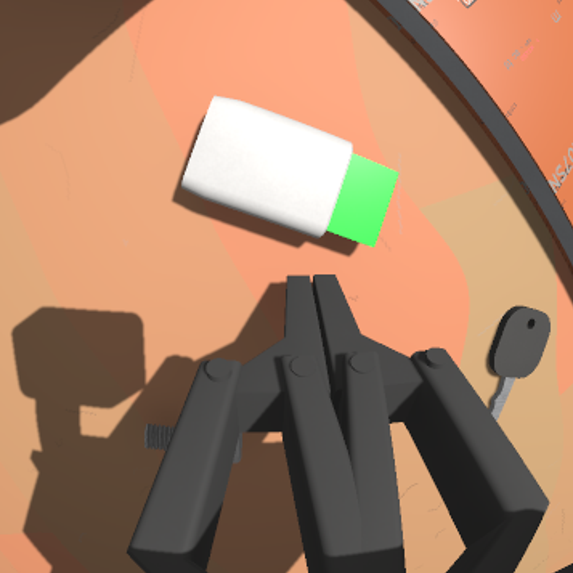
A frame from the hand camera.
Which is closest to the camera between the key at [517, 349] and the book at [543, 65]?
That would be the book.

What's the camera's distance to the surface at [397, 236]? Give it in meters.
The surface at [397, 236] sits about 0.109 m away.

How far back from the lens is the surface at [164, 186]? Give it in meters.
Somewhere near 0.096 m.

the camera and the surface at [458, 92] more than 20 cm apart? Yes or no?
no

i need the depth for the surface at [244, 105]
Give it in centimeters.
8.4 cm or so.

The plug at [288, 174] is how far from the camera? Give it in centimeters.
It's 8.8 cm away.

